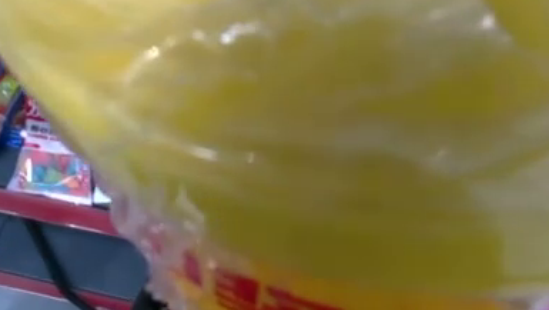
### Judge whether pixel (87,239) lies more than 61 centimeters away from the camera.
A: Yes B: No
A

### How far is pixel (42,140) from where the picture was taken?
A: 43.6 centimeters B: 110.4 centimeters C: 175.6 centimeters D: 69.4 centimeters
D

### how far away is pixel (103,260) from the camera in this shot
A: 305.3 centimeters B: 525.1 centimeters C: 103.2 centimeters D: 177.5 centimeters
C

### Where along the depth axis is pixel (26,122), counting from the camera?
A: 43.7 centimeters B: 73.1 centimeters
B

